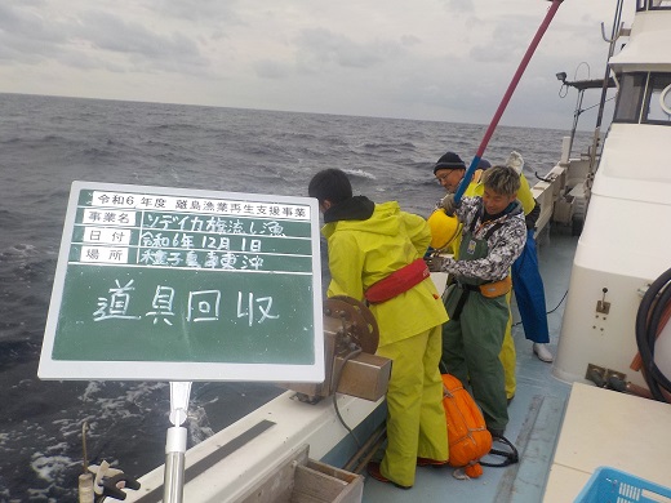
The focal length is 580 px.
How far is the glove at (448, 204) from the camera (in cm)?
319.8
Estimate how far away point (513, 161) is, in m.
3.85
